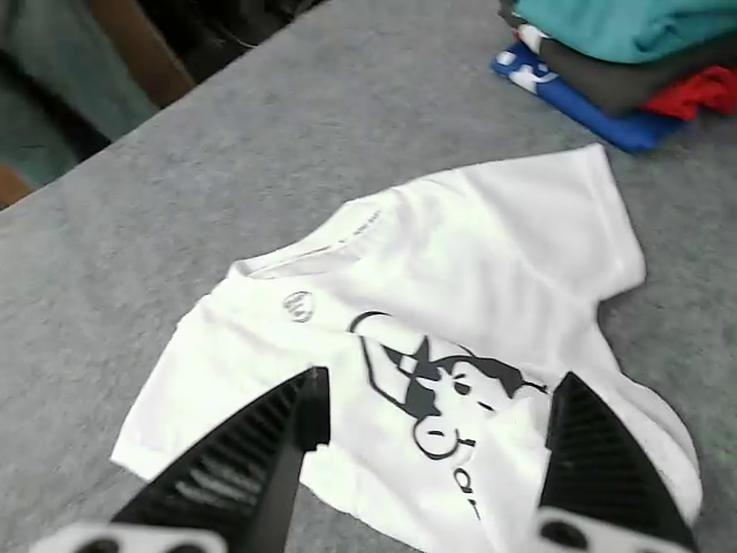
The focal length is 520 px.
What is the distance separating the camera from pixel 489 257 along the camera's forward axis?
34.8 centimetres

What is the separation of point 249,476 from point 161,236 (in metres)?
0.373

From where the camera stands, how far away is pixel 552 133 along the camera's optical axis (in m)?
0.373

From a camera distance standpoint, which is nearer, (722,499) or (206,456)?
(206,456)

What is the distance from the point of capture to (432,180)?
15.03 inches

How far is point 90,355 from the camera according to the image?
40.1 cm

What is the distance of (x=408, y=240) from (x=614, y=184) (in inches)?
5.48

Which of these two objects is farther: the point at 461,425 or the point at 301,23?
the point at 301,23

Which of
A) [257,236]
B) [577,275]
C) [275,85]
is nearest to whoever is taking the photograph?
[577,275]

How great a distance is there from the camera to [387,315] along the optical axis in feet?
1.144

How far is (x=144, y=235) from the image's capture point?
0.433m

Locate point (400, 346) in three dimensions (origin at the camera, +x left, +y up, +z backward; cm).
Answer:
(-2.8, -4.7, -33.4)

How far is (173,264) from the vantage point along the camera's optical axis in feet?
1.359

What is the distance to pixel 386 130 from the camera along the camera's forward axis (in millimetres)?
412

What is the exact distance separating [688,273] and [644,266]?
2.4 cm

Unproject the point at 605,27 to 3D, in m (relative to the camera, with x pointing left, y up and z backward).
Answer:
(-0.156, 0.154, -0.330)

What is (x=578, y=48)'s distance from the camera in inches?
13.81

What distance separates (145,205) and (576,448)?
1.377 feet

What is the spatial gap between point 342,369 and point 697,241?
0.231 metres

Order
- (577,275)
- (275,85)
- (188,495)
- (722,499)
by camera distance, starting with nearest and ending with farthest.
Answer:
(188,495) → (722,499) → (577,275) → (275,85)

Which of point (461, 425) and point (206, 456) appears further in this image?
point (461, 425)

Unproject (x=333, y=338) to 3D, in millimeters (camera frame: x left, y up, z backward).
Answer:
(16, -44, -352)

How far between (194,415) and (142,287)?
0.116 m
